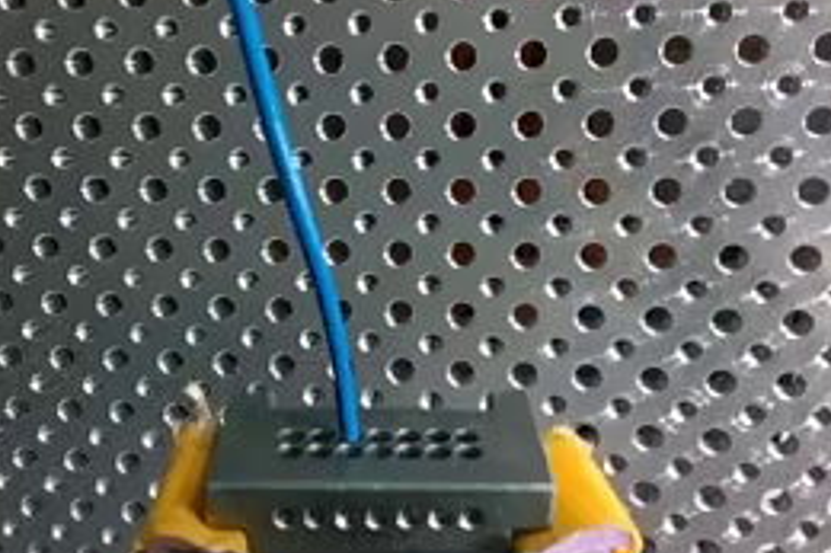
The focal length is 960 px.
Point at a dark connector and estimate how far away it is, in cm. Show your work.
Pixel: (381, 465)
Edges: (209, 478), (551, 474)
Size in pixels = √((551 − 209)² + (478 − 474)²) = 342 px
Actual size ≈ 4.0 cm
Distance from the camera = focal length × actual size / size in pixels = 960 × 4.0 / 342 = 11.2 cm
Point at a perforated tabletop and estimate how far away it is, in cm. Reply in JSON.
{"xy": [723, 151], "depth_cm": 27.9}
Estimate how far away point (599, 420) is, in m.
0.311
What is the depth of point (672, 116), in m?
0.280
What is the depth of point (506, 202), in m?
0.294
